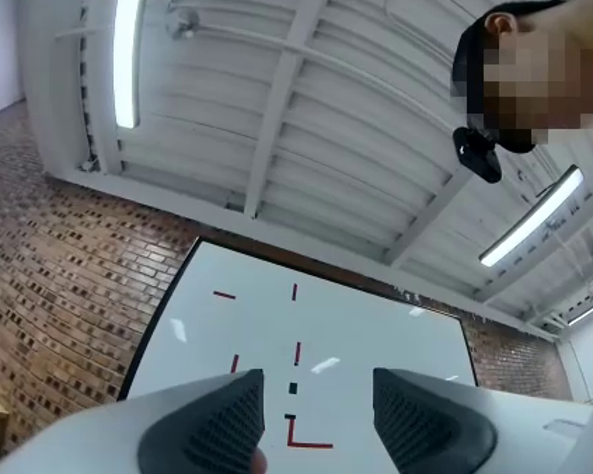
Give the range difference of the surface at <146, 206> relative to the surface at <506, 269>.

-0.42 m

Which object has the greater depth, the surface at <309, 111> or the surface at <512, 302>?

the surface at <512, 302>

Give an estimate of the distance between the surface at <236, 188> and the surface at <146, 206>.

0.81 m

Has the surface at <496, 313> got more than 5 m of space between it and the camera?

no

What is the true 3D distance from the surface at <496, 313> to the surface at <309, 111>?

3.61 m

